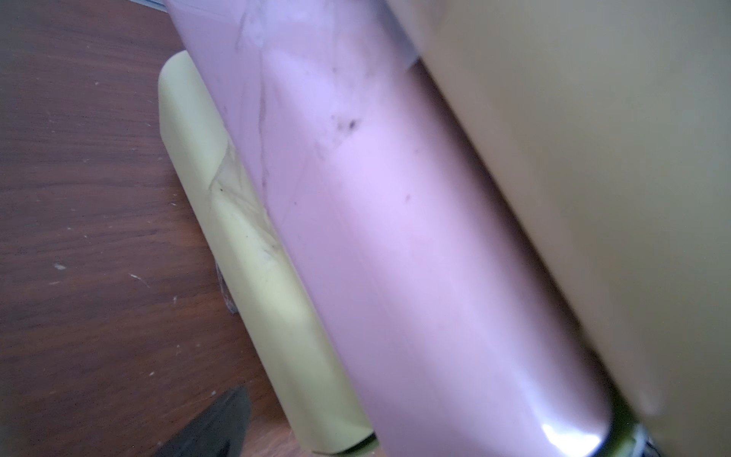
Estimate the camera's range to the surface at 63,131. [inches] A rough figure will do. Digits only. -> 6
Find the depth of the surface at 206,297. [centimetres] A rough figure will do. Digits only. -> 15
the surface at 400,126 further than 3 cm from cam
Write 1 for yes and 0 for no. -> 1
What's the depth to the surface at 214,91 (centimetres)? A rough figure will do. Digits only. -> 10
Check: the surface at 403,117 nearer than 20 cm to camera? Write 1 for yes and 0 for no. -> 1
